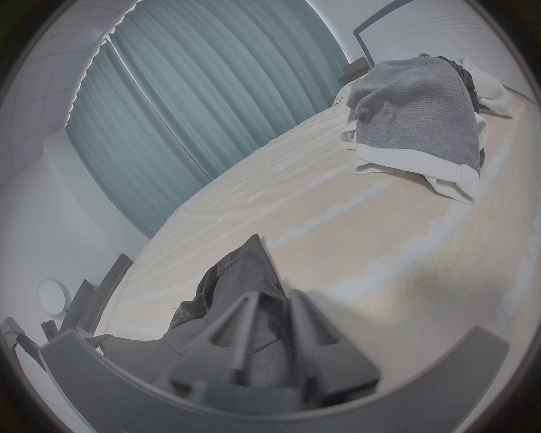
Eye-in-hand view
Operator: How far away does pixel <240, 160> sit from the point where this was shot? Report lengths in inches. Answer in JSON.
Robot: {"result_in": 51.4}
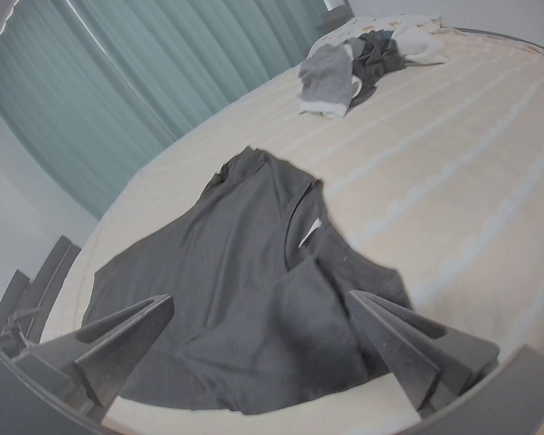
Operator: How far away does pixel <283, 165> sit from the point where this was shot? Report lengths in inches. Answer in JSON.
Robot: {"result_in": 11.6}
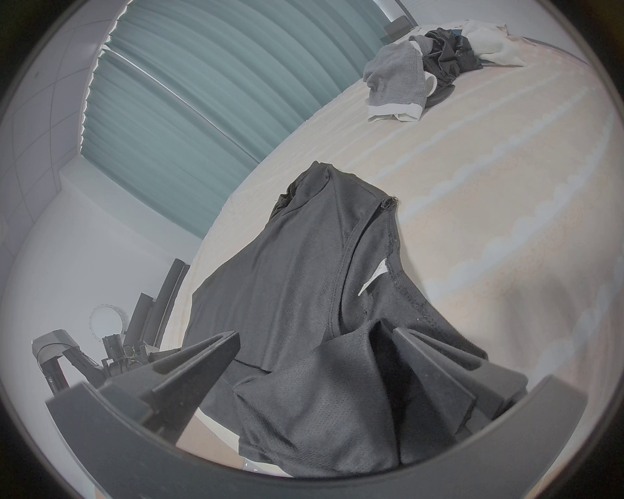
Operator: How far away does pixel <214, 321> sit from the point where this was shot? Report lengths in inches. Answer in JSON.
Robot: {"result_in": 11.6}
